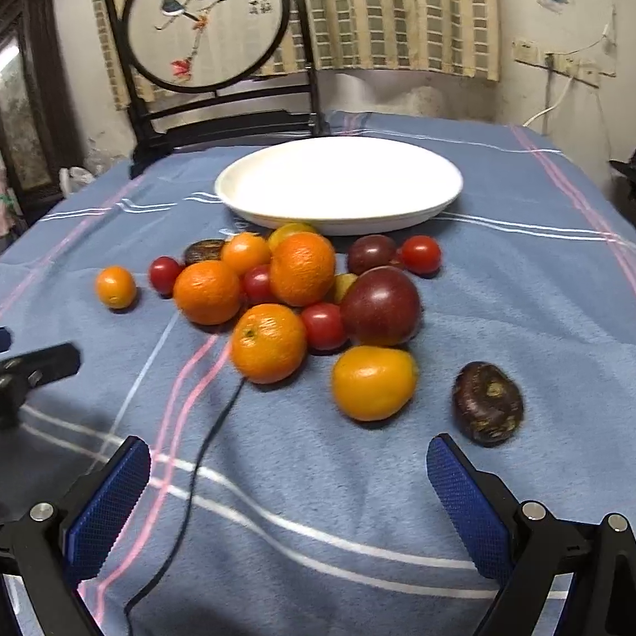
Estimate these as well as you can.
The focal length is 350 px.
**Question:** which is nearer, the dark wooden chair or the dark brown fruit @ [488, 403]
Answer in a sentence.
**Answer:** It's the dark brown fruit.

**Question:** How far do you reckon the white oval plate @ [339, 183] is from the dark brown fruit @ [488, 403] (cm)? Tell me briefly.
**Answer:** Roughly 30.4 cm in a straight line.

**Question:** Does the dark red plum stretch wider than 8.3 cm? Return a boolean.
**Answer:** False

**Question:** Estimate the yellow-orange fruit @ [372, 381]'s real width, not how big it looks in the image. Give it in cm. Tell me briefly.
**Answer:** 4.0 cm

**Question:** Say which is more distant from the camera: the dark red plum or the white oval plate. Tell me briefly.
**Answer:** The white oval plate, by depth.

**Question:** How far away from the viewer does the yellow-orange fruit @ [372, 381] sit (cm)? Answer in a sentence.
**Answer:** It's about 15.1 cm away.

